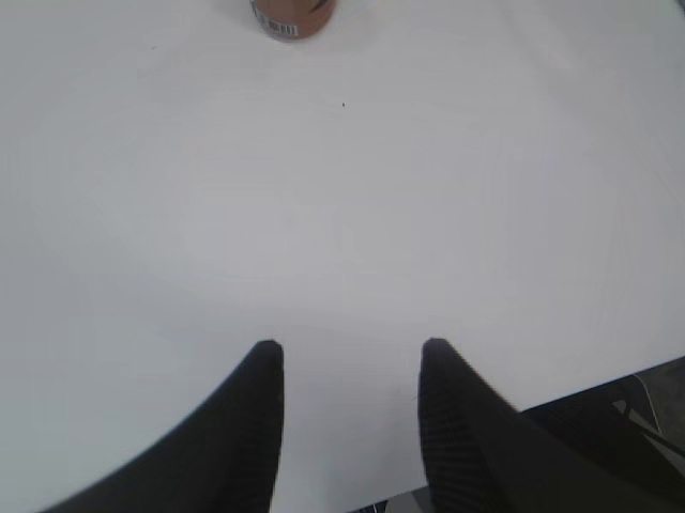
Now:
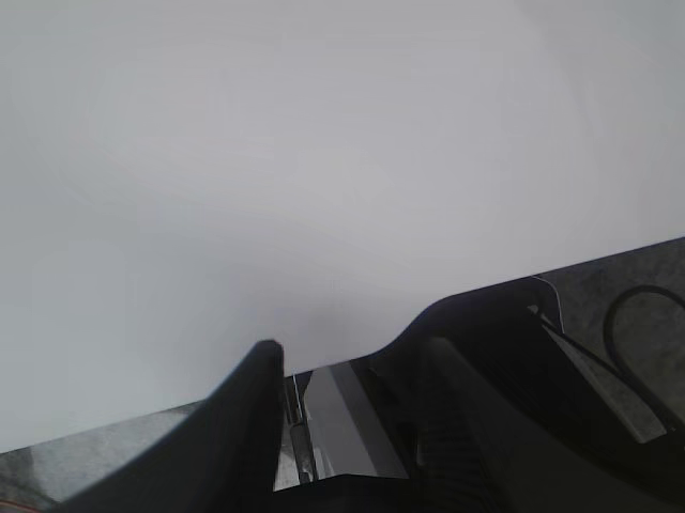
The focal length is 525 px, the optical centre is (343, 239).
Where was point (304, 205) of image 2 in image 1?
[370, 329]
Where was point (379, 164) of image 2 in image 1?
[438, 284]
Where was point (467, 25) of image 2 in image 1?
[506, 150]
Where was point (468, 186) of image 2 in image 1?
[528, 298]
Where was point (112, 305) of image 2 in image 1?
hidden
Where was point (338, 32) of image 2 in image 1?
[388, 170]
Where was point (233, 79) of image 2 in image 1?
[298, 221]
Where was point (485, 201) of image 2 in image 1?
[548, 311]
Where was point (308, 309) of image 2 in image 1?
[382, 433]
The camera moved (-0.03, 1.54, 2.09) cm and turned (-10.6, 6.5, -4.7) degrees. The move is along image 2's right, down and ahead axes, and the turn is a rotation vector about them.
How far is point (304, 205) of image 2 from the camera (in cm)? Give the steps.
Same point in image 1: (370, 329)
Lens distortion: small
Corrected for the turn = (370, 329) rotated by (10.6, -6.5, 4.7) degrees = (307, 231)
Parallax in y = 231 - 205 = 26 px
Pixels from centre = 231 - 239 = -8 px
Depth = (focal length * move down - pixels from centre * move ahead) / parallax = (525 * 1.54 - (-8) * 2.09) / 26 = (808.5 - (-16.72)) / 26 = 825.22 / 26 = 31.7 cm
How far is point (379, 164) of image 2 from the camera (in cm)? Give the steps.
Same point in image 1: (438, 284)
Lens distortion: small
Corrected for the turn = (438, 284) rotated by (10.6, -6.5, 4.7) degrees = (377, 192)
Parallax in y = 192 - 164 = 28 px
Pixels from centre = 192 - 239 = -47 px
Depth = (focal length * move down - pixels from centre * move ahead) / parallax = (525 * 1.54 - (-47) * 2.09) / 28 = (808.5 - (-98.23)) / 28 = 906.73 / 28 = 32.4 cm
